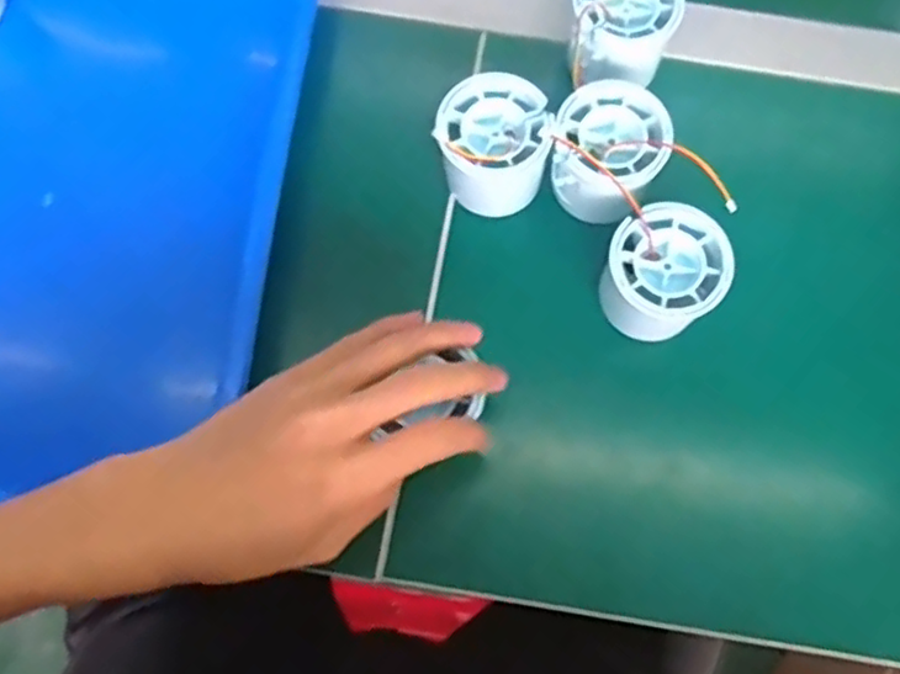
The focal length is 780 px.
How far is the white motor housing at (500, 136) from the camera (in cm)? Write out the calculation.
Edge pixels: (492, 72), (492, 218)
Real size ≈ 7.5 cm
Apparent size = 218 - 72 = 146 px
Distance from the camera = focal length · real size / apparent size = 780 · 7.5 / 146 = 40.1 cm
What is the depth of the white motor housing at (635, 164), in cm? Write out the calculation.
Edge pixels: (609, 79), (609, 224)
Real size ≈ 7.3 cm
Apparent size = 224 - 79 = 145 px
Distance from the camera = focal length · real size / apparent size = 780 · 7.3 / 145 = 39.3 cm
